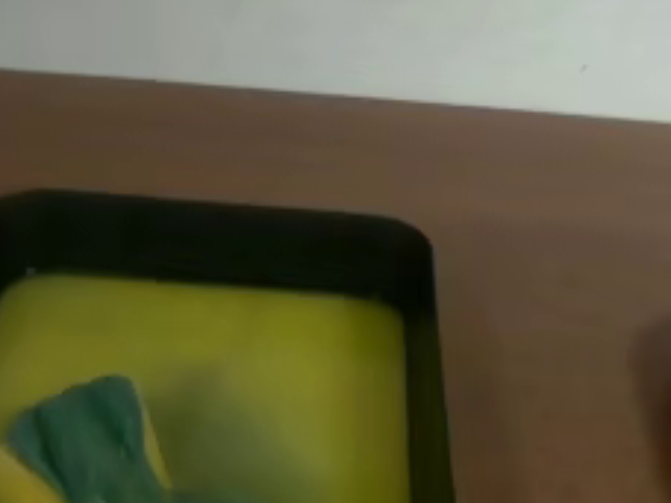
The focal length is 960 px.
How far is it from the surface at (89,272) over to the surface at (66,54)? Tell me briefly.
The distance is about 25.3cm.
i need the depth for the surface at (490,475)
Tell me briefly.
Depth: 34.0cm.
Which is the far one, the surface at (66,54) or the surface at (357,207)? Tell me briefly.
The farther one is the surface at (66,54).
Roughly how much farther back than the surface at (89,272) is the surface at (122,57)? Tell me briefly.
By about 20.0cm.
Check whether the surface at (457,333) lies at a greater depth than the surface at (422,216). Yes or no?
No
